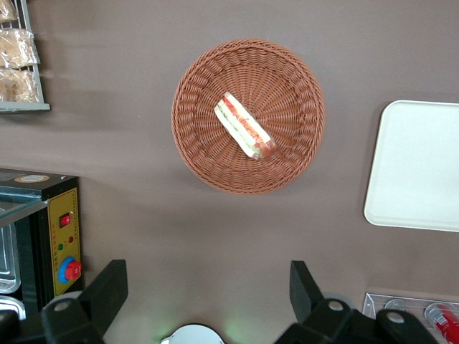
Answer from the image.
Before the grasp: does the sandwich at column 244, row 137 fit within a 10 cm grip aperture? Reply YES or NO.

YES

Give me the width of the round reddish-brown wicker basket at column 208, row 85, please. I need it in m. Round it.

Approximately 0.29 m

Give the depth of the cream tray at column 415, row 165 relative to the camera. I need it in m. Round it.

Approximately 0.58 m

